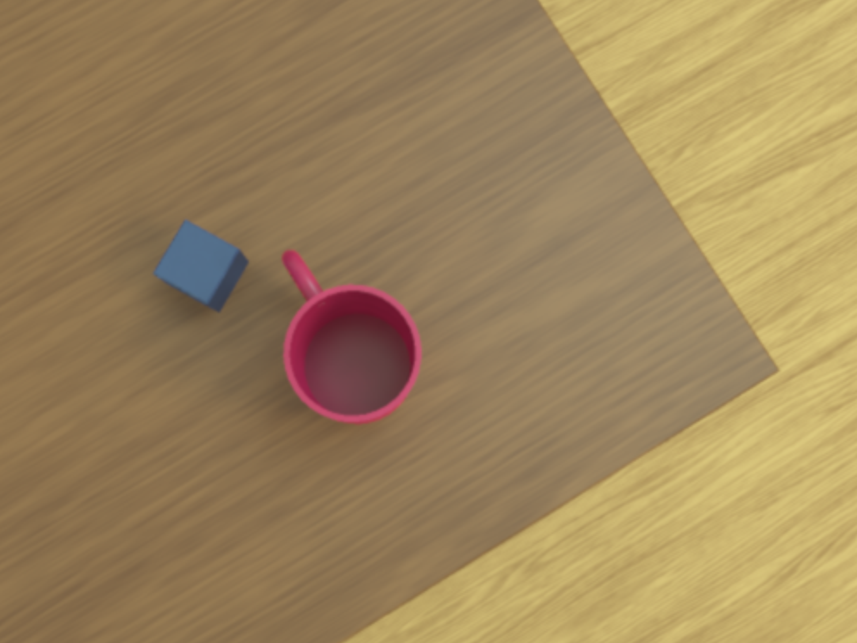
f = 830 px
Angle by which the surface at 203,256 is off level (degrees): 0
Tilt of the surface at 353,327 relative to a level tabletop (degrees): 0
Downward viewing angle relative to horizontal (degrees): 82
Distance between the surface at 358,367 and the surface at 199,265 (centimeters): 11.1
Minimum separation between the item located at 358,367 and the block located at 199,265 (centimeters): 2.8
